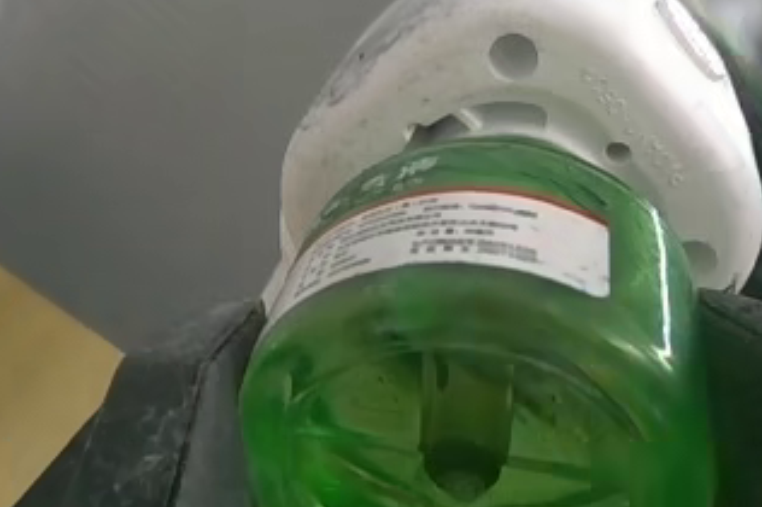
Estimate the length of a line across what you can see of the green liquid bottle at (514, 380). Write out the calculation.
Real span ≈ 4.2 cm
Endpoints: (241, 410), (699, 361)
Span in pixels = √((699 − 241)² + (410 − 361)²) = 461 px
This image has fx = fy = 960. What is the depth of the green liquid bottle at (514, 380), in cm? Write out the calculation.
Depth = focal length × real span / span in pixels = 960 × 4.2 / 461 = 8.7 cm
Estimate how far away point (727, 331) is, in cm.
8.7
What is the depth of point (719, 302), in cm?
9.2
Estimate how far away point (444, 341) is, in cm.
8.2
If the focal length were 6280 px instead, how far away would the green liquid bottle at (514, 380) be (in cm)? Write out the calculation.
Depth = focal length × real span / span in pixels = 6280 × 4.2 / 461 = 57.2 cm
